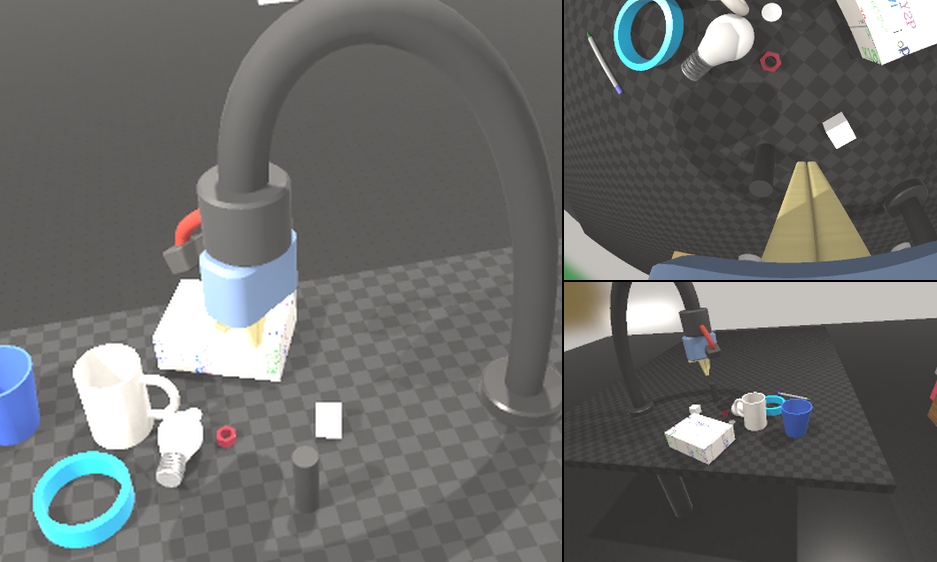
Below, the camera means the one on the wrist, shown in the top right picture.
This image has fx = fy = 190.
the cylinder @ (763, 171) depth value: 19.7 centimetres
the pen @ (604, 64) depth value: 21.4 centimetres
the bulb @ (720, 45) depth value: 14.9 centimetres
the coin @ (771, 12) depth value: 16.2 centimetres
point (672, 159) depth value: 28.8 centimetres
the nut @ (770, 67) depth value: 18.7 centimetres
